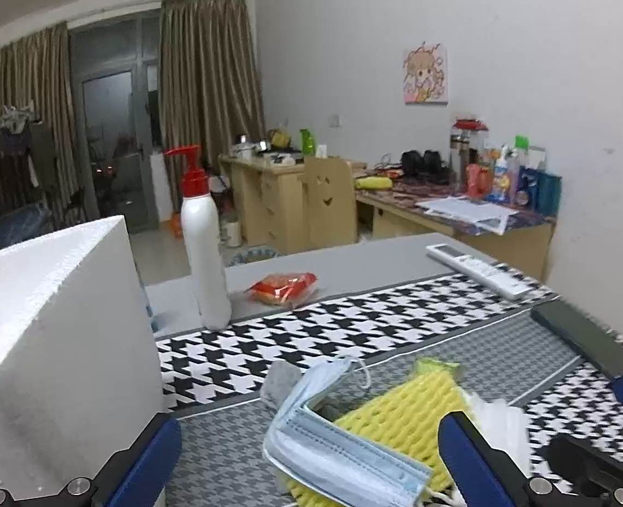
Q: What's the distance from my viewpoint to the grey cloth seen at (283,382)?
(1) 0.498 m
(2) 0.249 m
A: 2
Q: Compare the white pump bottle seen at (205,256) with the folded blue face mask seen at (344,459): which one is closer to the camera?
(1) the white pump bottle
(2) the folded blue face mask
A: 2
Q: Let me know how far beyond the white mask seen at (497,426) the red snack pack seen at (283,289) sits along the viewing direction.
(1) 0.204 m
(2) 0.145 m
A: 1
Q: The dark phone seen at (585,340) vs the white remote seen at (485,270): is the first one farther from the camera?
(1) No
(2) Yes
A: 1
